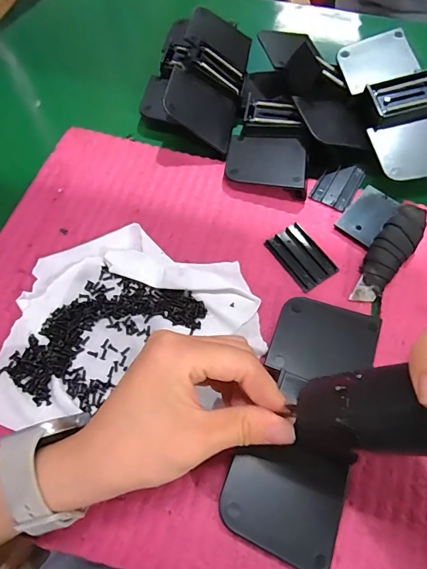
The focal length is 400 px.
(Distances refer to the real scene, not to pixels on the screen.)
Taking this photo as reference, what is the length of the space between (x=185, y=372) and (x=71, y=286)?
0.158 m

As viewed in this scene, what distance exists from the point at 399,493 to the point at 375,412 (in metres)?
0.137

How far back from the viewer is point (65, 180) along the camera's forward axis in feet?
1.209

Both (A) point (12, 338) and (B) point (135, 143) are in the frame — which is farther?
(B) point (135, 143)

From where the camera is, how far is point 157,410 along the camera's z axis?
19.9cm

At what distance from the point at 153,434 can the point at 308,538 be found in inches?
4.61

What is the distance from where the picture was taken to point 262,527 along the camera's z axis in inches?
9.17

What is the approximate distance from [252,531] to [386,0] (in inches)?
33.37

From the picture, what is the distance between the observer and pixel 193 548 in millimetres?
248

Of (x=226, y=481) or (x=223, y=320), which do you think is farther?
(x=223, y=320)

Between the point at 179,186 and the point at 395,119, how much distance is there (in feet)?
0.670

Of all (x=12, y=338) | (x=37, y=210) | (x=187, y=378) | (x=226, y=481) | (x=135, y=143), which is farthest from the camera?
(x=135, y=143)

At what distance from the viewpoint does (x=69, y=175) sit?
0.370m

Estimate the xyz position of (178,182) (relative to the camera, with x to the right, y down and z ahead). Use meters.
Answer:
(-0.032, -0.094, 0.369)

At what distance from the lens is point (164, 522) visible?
10.00 inches

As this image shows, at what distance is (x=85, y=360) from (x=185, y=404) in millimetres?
121

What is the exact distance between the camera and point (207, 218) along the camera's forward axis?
35.3cm

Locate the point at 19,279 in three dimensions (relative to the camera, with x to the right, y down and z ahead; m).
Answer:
(-0.157, -0.004, 0.324)

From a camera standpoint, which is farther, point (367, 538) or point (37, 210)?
point (37, 210)

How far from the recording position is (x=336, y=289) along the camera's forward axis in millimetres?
320

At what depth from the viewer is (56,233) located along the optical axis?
0.344 m

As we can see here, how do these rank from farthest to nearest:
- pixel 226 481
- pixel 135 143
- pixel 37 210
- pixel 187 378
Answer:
1. pixel 135 143
2. pixel 37 210
3. pixel 226 481
4. pixel 187 378

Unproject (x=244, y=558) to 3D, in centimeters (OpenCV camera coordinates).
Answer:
(1.9, 16.6, 24.3)
